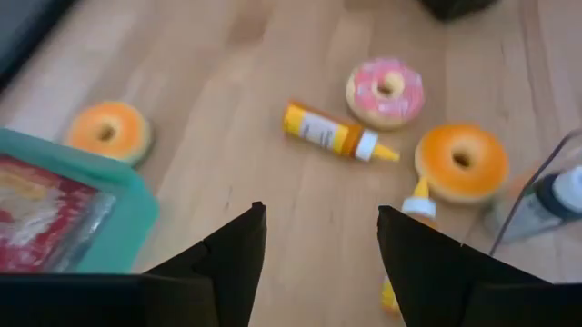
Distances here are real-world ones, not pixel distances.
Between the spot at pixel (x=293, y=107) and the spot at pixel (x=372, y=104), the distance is 0.082 m.
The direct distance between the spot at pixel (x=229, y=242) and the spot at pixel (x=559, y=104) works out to 0.417 m.
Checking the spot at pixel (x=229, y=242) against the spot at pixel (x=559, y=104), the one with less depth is the spot at pixel (x=229, y=242).
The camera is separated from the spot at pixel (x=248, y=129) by 0.327 m.
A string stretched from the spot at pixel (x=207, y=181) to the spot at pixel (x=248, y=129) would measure 0.073 m.
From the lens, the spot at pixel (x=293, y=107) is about 0.296 m away.
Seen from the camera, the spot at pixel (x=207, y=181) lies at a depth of 0.301 m.
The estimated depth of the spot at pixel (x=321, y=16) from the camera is 0.405 m.
